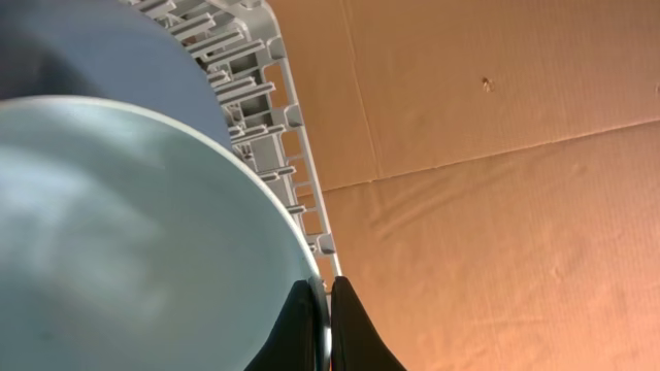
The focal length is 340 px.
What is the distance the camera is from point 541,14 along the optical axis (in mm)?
477

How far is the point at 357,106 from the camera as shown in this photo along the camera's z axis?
581 millimetres

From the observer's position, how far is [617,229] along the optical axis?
0.498m

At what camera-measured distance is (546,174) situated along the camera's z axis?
0.513 meters

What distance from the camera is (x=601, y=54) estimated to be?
1.522ft

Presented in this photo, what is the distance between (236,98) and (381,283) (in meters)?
0.417

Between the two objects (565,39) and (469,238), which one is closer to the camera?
(565,39)

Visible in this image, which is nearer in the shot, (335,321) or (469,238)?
(335,321)

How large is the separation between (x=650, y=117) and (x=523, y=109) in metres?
0.158

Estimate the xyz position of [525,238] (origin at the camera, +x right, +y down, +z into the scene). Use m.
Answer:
(0.322, 0.089, 0.539)

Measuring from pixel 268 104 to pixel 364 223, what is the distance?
278 millimetres

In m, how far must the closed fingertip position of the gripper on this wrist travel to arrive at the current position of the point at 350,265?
0.560

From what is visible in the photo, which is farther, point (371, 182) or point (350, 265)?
point (350, 265)

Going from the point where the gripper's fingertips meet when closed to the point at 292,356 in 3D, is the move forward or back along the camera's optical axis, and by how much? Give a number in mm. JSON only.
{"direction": "back", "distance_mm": 37}

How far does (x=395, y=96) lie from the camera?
559 millimetres

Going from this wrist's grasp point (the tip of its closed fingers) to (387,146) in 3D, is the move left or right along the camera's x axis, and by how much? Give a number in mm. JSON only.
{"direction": "right", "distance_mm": 104}

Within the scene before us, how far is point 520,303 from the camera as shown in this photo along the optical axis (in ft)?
1.842

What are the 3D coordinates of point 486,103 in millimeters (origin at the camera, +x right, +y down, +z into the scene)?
(249, -125, 520)

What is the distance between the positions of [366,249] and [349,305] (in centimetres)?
56.2

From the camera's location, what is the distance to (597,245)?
510mm

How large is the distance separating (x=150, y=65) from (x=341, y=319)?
8.40 inches

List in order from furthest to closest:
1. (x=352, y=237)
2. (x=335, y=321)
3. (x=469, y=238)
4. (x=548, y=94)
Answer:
(x=352, y=237), (x=469, y=238), (x=548, y=94), (x=335, y=321)

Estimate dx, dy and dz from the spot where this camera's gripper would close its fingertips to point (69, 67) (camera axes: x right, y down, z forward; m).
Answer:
(-0.128, -0.093, 0.071)

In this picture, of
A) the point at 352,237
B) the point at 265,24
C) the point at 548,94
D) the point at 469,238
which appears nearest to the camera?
the point at 265,24

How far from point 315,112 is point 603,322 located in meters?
0.584

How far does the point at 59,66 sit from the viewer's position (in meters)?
0.162

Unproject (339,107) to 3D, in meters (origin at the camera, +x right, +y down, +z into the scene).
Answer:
(0.023, -0.134, 0.590)
